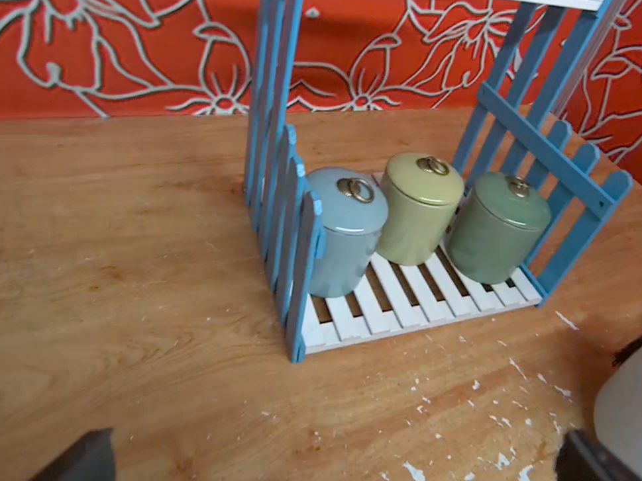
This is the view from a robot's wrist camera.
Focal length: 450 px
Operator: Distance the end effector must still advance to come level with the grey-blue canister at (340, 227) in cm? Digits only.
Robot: 25.0
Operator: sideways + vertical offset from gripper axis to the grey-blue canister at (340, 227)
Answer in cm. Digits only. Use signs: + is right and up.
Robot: [+0.8, -9.5]
